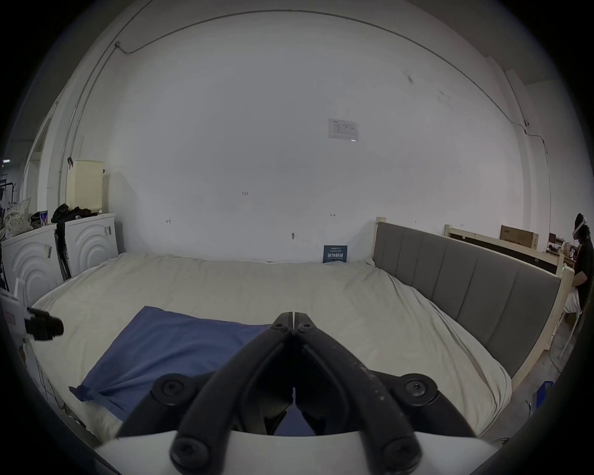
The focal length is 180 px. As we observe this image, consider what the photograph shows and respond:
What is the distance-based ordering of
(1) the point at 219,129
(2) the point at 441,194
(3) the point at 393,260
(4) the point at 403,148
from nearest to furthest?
(3) the point at 393,260 < (1) the point at 219,129 < (4) the point at 403,148 < (2) the point at 441,194

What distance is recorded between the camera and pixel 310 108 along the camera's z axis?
40.74 inches

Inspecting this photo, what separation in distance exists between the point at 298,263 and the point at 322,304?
1.962 ft

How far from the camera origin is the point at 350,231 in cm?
122.1

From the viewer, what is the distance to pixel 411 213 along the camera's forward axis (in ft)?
4.01

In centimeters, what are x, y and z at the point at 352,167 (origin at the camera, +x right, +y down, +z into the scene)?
(38.8, -50.1, 113.6)

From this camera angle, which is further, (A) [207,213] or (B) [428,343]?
(A) [207,213]

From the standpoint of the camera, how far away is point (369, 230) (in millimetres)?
1227

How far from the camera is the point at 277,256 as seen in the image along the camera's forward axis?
48.07 inches

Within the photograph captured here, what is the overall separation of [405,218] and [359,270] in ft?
2.09

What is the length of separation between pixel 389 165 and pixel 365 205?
0.38m

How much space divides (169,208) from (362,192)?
145.1 centimetres

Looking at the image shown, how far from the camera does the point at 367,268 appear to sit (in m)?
1.04

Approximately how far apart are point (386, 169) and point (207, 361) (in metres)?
1.47

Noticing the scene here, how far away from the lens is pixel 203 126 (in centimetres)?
100.9

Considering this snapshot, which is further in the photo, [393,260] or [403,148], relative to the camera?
[403,148]

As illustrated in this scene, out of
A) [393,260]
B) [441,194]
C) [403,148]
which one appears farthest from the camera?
[441,194]

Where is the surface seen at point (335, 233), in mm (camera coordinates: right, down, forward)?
(272, -36, 1217)

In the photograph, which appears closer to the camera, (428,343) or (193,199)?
(428,343)

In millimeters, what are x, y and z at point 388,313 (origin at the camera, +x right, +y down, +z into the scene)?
(342, 281, 561)

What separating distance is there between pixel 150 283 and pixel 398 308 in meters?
1.13

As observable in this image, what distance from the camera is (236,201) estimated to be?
1135mm

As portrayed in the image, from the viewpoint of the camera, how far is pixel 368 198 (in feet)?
3.88
